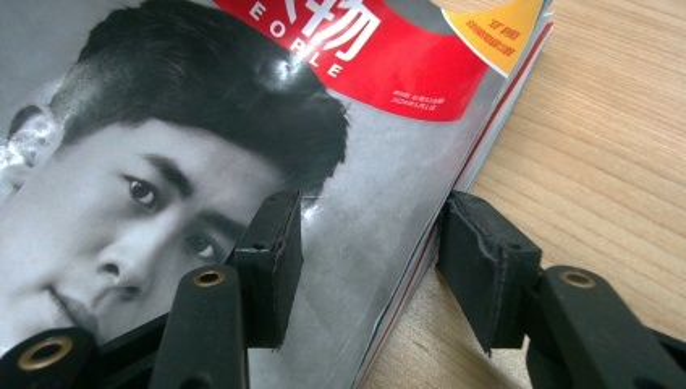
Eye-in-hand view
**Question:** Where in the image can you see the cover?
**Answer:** (x=243, y=162)

